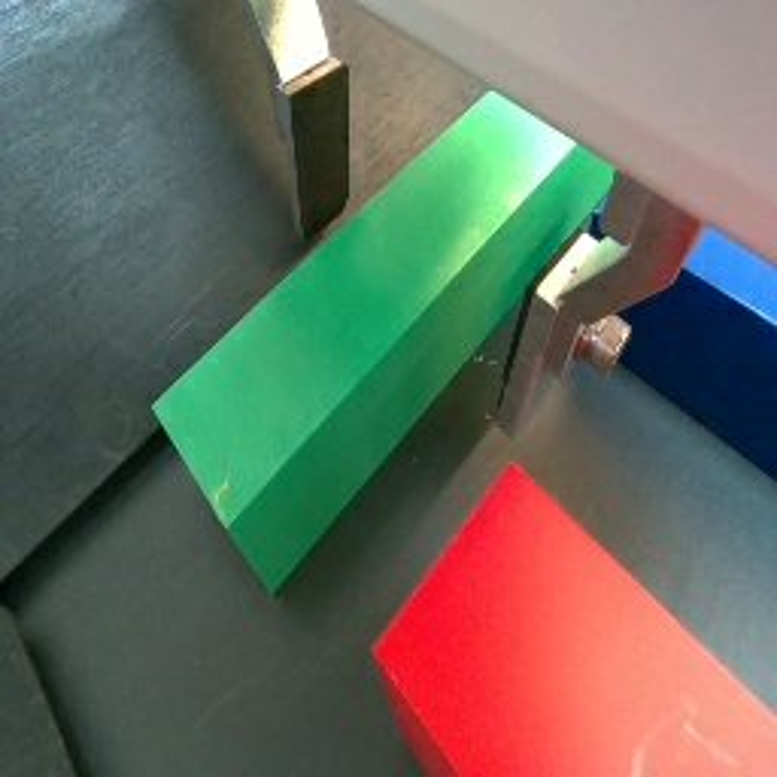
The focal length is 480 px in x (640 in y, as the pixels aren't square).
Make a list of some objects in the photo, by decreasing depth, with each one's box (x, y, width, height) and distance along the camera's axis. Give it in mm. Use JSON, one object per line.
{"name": "blue block", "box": [622, 231, 155, 246], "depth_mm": 132}
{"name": "green block", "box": [155, 94, 458, 498], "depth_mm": 118}
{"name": "red block", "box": [373, 464, 404, 313], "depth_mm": 61}

